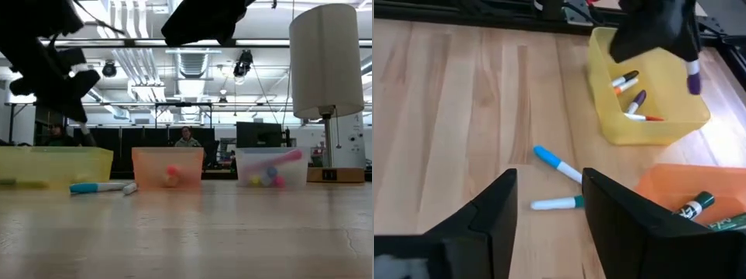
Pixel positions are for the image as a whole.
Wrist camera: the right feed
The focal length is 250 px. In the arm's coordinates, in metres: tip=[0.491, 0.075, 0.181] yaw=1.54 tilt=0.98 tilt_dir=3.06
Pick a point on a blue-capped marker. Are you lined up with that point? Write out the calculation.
Blue-capped marker: at (555, 165)
Spot straight below the gripper: (526, 261)
Gap right in the image ~ 0.035 m
Gap up in the image ~ 0.109 m
Image right, in the arm's axes = (cos(yaw), sin(yaw)) = (cos(1.54), sin(1.54)) = (0.031, 1.000)
Image up, in the arm's axes = (-sin(yaw), cos(yaw)) = (-1.000, 0.031)
Move = gap right * image right + gap up * image up = 0.035 * (0.031, 1.000) + 0.109 * (-1.000, 0.031) = (-0.108, 0.038) m
New position = tip + move = (0.491, 0.075) + (-0.108, 0.038) = (0.383, 0.113) m
Length of the move = sqrt((-0.108)**2 + 0.038**2) = 0.114 m
Lined up (within 0.02 m)? 0.114 >= 0.02, so no
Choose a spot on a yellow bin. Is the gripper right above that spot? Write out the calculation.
Yellow bin: at (637, 102)
Spot straight below the gripper: (526, 261)
Gap right in the image ~ 0.170 m
Gap up in the image ~ 0.227 m
Image right, in the arm's axes = (cos(yaw), sin(yaw)) = (cos(1.54), sin(1.54)) = (0.031, 1.000)
Image up, in the arm's axes = (-sin(yaw), cos(yaw)) = (-1.000, 0.031)
Move = gap right * image right + gap up * image up = 0.170 * (0.031, 1.000) + 0.227 * (-1.000, 0.031) = (-0.222, 0.177) m
New position = tip + move = (0.491, 0.075) + (-0.222, 0.177) = (0.269, 0.252) m
Length of the move = sqrt((-0.222)**2 + 0.177**2) = 0.284 m
Lined up (within 0.02 m)? 0.284 >= 0.02, so no
